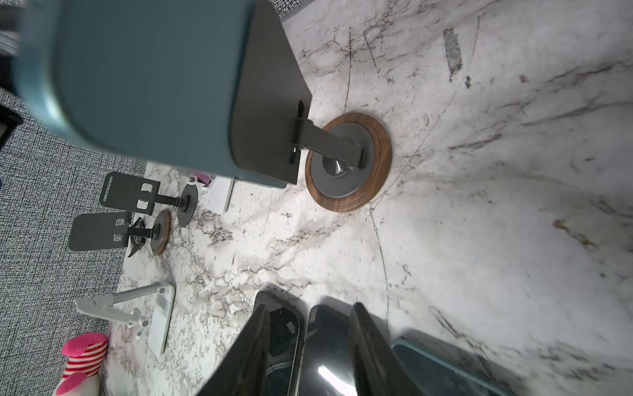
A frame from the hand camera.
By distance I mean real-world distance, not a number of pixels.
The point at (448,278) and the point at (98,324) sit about 93.7 centimeters from each other.
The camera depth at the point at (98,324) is 65.9 centimeters.
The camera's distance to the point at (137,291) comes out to 37.3 centimeters.
